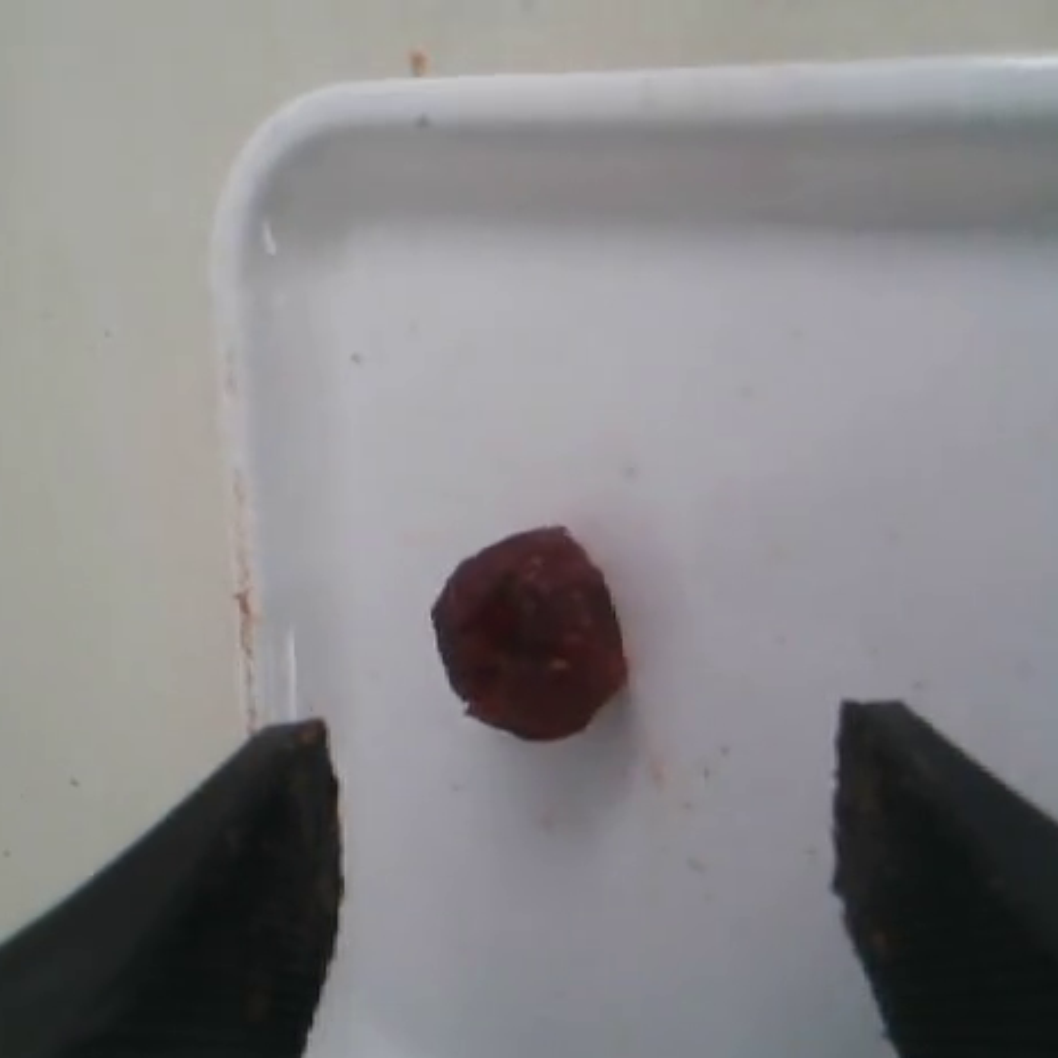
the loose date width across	2.6cm
